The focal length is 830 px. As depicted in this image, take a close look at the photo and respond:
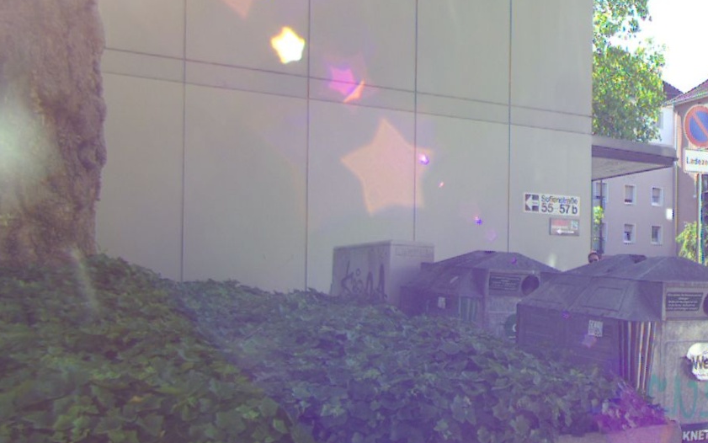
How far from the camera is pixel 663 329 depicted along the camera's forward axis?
497 centimetres

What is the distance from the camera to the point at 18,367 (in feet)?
13.1

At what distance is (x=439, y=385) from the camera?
404cm

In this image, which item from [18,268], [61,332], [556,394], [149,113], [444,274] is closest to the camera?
[556,394]

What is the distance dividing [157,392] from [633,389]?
8.76ft

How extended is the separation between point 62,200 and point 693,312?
4837 millimetres

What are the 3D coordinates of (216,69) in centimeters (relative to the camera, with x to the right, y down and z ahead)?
(-176, -197, 1212)

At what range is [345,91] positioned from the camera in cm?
1272

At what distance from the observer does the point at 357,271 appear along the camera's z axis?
9709 mm

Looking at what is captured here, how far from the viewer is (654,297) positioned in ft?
16.4

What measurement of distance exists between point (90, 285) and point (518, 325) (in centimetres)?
310

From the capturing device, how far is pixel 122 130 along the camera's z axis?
38.4ft

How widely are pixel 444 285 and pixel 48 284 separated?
313 cm

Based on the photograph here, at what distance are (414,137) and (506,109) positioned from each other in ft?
5.72

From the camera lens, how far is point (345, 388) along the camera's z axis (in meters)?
3.93

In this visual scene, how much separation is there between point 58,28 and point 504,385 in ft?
15.4

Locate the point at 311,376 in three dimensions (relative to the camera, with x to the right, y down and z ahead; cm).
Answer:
(-19, 75, 425)

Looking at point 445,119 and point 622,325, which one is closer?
point 622,325

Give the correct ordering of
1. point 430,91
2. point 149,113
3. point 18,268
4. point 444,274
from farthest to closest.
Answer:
point 430,91 → point 149,113 → point 444,274 → point 18,268

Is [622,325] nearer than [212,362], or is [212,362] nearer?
[212,362]

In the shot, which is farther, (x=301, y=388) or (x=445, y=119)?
(x=445, y=119)

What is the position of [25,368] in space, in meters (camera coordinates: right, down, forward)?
(-1.41, 0.63, 4.05)

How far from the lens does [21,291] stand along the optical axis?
241 inches
